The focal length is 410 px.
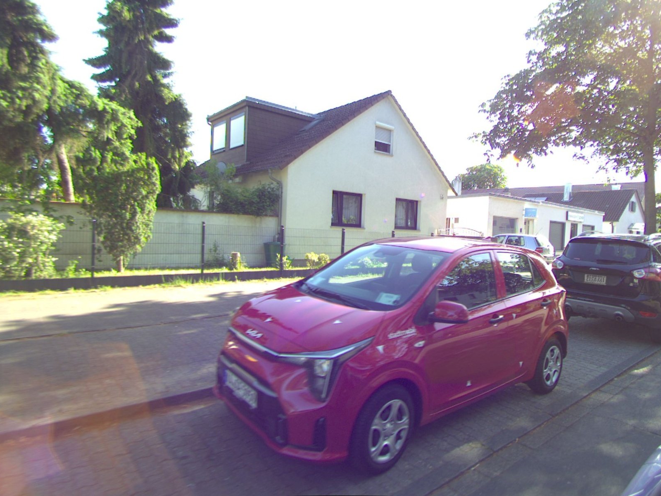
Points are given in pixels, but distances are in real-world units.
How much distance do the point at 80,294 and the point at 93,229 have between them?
3.99ft

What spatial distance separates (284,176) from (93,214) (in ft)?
19.4

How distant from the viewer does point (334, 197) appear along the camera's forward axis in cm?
1515

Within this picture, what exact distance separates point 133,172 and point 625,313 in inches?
382

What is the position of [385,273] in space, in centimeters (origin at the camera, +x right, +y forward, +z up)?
(62, 457, -27)

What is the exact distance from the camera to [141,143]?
12.6 metres

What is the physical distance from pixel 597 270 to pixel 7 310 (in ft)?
28.8

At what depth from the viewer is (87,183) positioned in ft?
28.6

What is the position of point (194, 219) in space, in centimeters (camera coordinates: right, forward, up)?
(-388, 1188, 79)

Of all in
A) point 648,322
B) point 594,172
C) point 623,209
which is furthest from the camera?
point 623,209

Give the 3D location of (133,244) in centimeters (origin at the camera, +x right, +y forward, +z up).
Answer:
(-435, 919, 9)

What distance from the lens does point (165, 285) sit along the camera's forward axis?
8.08 meters

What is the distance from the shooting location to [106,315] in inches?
231

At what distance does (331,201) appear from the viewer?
14.4 m

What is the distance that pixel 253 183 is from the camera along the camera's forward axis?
49.4 feet

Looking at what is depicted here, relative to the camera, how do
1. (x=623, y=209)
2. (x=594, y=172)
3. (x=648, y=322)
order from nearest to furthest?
(x=648, y=322) → (x=594, y=172) → (x=623, y=209)

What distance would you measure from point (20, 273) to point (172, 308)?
285 centimetres

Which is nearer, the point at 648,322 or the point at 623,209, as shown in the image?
the point at 648,322

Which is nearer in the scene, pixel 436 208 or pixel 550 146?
pixel 550 146

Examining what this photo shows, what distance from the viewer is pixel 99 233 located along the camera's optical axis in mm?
9023

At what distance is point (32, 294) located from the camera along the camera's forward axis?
6833 mm

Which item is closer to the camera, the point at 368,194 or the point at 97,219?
the point at 97,219

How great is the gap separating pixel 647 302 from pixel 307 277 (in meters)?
5.42
